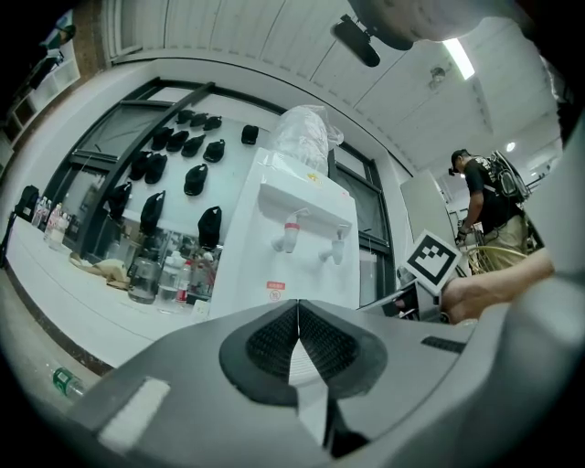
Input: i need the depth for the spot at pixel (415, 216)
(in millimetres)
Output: 1215 mm
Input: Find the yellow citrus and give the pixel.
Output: not in this picture
